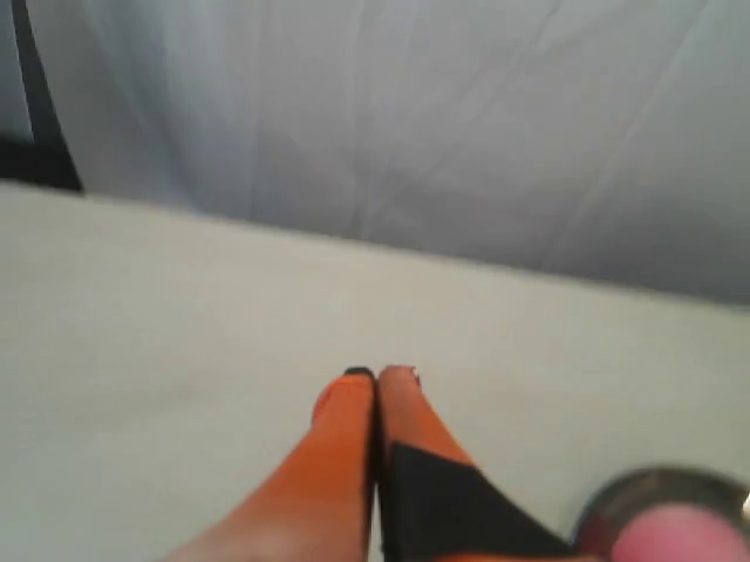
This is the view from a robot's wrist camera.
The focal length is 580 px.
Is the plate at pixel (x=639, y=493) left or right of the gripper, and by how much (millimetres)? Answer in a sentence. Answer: My estimate is 204 mm right.
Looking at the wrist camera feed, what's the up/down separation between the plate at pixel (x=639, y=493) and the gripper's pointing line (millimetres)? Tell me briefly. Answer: 259 mm down.
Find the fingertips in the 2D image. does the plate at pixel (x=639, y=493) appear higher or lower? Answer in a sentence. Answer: The plate at pixel (x=639, y=493) is lower in the 2D image.
